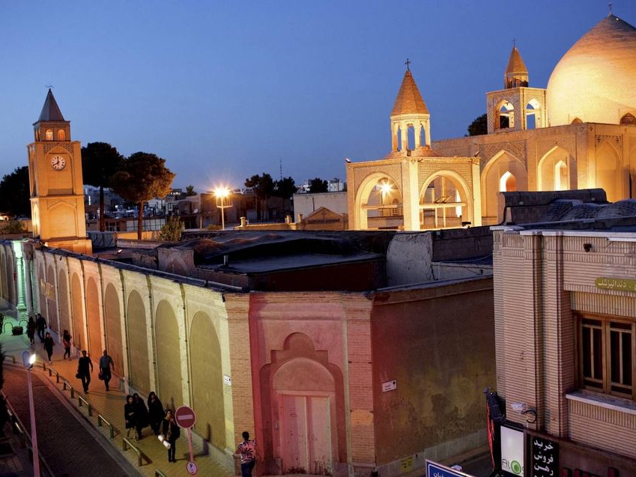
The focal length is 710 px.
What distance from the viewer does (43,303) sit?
32.0 metres

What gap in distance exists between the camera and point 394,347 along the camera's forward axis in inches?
528

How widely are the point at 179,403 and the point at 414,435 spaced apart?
6102 millimetres

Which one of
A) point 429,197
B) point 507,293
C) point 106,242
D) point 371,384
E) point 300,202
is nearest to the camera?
point 507,293

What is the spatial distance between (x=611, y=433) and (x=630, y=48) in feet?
115

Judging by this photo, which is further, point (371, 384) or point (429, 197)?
point (429, 197)

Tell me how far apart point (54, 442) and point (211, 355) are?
5.06 metres

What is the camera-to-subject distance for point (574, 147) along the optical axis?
118ft

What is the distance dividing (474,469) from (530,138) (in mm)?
27215

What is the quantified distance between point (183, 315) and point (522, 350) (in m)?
8.49

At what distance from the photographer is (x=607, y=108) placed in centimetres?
3882

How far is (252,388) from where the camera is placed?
13734 mm

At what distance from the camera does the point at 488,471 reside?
1390 centimetres

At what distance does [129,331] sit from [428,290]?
32.6ft

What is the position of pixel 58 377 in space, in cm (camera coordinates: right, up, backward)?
(-792, -423, -2150)

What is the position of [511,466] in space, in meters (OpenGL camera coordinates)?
(2.76, -3.26, -10.06)

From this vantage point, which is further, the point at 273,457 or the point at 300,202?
the point at 300,202

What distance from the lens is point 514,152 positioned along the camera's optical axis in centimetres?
3879

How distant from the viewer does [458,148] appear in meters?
41.9

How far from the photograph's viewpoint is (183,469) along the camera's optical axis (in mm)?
14678

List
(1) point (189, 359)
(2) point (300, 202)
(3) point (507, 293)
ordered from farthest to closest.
(2) point (300, 202), (1) point (189, 359), (3) point (507, 293)

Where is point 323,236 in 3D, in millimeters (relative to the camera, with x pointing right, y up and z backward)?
(188, 70, -22031)
